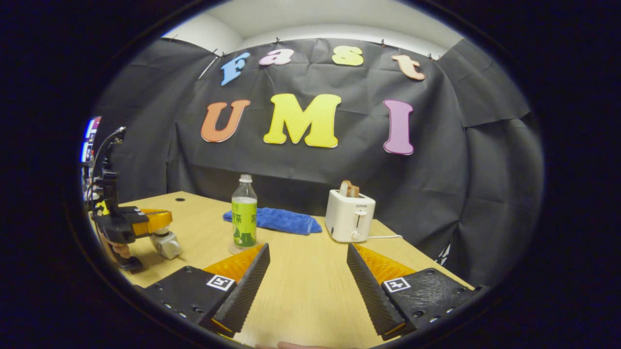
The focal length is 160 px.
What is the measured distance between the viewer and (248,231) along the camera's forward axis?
0.328 m

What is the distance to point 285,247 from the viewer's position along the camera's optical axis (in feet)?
1.301

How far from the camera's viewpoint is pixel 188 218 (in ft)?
1.413

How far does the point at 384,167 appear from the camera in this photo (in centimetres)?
64.0

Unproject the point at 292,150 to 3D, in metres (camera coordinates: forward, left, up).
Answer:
(0.715, 0.093, 0.144)

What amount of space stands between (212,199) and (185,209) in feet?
0.753

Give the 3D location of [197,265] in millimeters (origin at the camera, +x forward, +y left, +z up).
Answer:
(213, 251, -217)

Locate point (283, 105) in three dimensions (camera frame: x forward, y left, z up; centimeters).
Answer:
(71.9, 15.1, 42.5)

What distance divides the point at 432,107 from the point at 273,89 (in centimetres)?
88.7

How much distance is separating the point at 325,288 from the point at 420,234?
0.644 meters

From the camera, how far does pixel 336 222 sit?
469 millimetres

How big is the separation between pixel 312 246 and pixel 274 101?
0.793m

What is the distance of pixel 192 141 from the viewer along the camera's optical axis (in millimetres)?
798

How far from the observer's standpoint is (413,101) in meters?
0.581

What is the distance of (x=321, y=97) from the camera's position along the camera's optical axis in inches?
26.96

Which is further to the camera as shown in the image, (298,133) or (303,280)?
(298,133)

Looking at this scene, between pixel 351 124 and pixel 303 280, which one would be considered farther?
pixel 351 124

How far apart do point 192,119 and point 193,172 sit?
459 mm

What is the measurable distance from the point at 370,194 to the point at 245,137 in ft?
2.335

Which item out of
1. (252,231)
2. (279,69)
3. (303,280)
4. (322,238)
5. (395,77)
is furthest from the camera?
(279,69)

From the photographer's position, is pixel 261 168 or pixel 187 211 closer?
pixel 187 211

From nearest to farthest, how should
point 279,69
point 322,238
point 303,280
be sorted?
1. point 303,280
2. point 322,238
3. point 279,69

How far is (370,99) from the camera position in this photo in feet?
2.105
